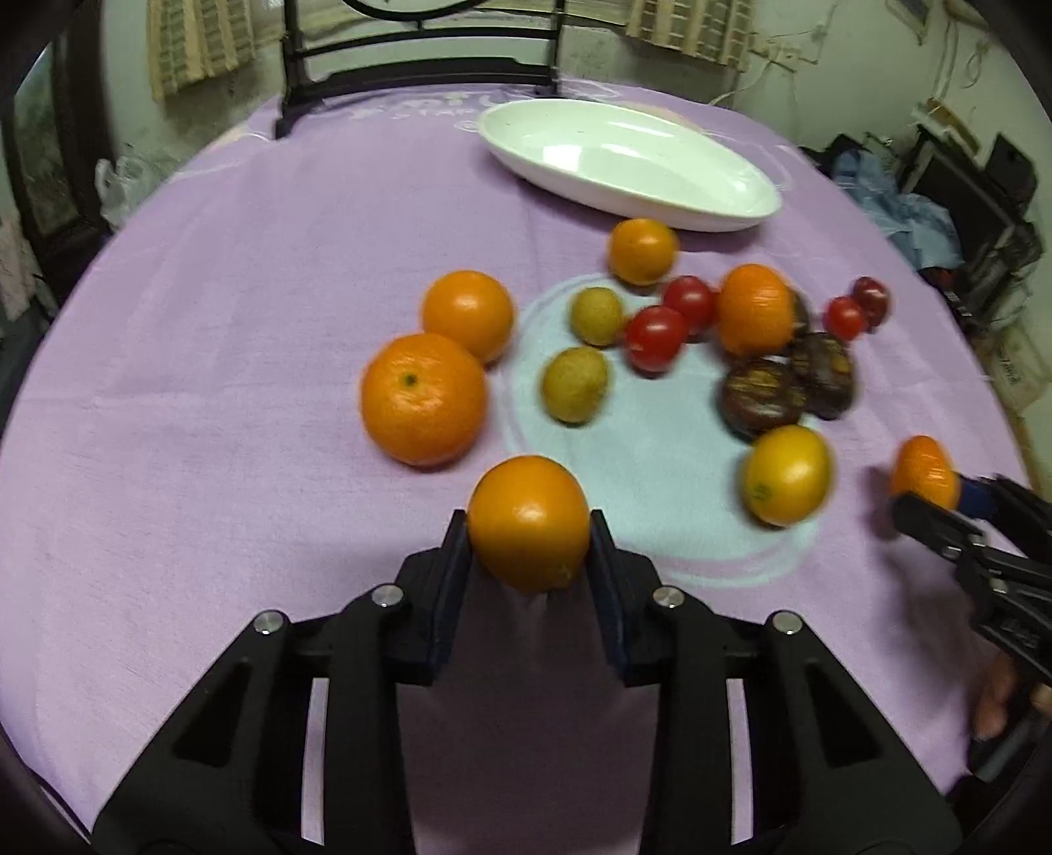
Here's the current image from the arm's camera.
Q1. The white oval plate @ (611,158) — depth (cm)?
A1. Approximately 30.0 cm.

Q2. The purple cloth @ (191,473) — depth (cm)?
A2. Approximately 12.3 cm.

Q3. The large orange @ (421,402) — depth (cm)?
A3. Approximately 11.8 cm.

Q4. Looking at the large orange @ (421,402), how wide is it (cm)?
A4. Something like 4.2 cm.

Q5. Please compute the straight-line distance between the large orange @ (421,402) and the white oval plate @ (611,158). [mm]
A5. Close to 308 mm.

